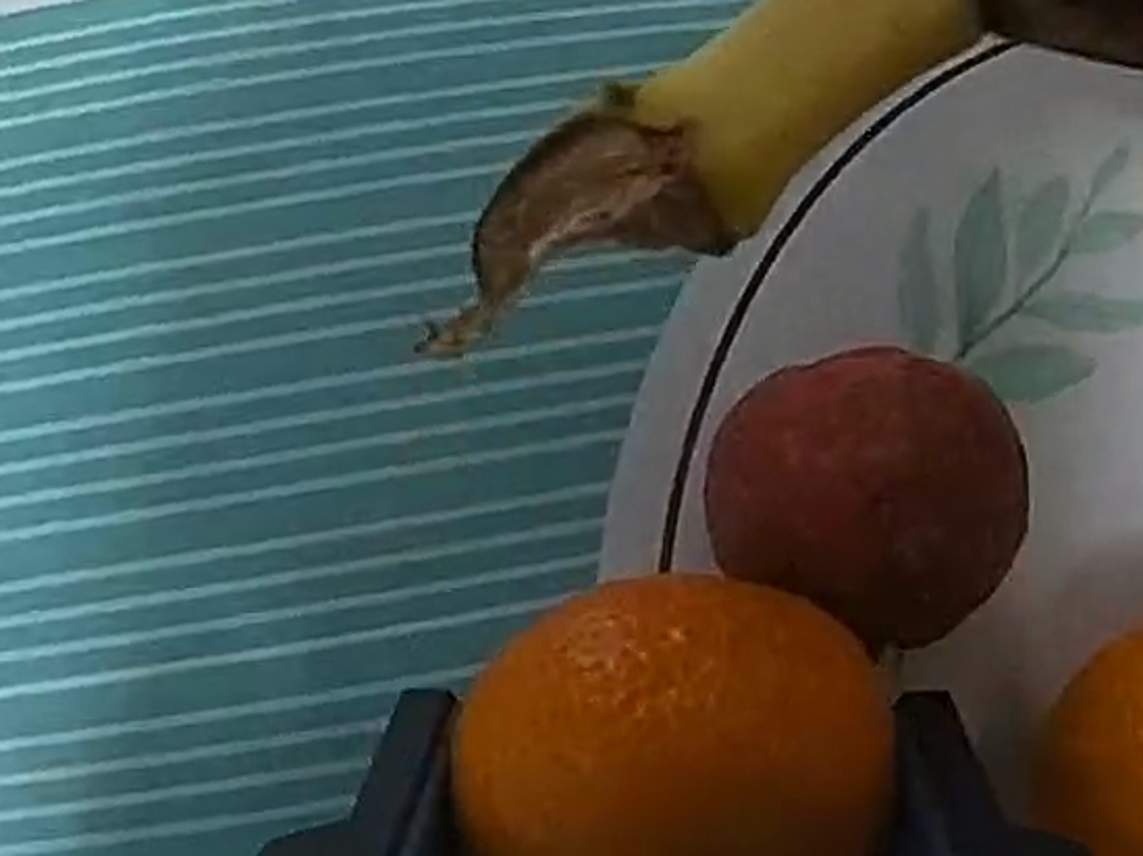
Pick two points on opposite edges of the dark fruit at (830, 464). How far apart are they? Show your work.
Actual size ≈ 3.2 cm
Edges: (727, 413), (1015, 557)
Apparent size = √((1015 - 727)² + (557 - 413)²) = 322 px
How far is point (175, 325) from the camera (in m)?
0.136
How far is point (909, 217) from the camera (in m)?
0.156
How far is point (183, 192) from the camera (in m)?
0.140
